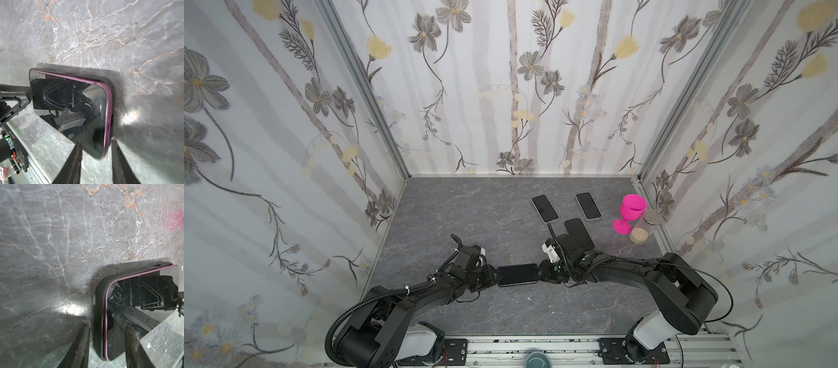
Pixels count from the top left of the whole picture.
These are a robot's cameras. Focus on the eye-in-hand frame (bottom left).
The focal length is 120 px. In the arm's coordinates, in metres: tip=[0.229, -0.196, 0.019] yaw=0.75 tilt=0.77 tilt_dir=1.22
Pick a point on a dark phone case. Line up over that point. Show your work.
Dark phone case: at (98, 304)
Where the gripper would land: (102, 328)
Error right in the image ≈ 0.000 m
Error up in the image ≈ 0.018 m
Image right, in the arm's axes = (cos(yaw), sin(yaw)) = (cos(0.75), sin(0.75)) = (0.732, 0.682)
Image up, in the arm's axes = (-sin(yaw), cos(yaw)) = (-0.682, 0.732)
Move = error right * image right + error up * image up = 0.000 * (0.732, 0.682) + 0.018 * (-0.682, 0.732) = (-0.012, 0.013) m
New position = tip + move = (0.229, -0.196) + (-0.012, 0.013) = (0.217, -0.183) m
Distance to move = sqrt((-0.012)^2 + 0.013^2) = 0.018 m
Lined up already (within 0.02 m)? 0.018 < 0.02, so yes
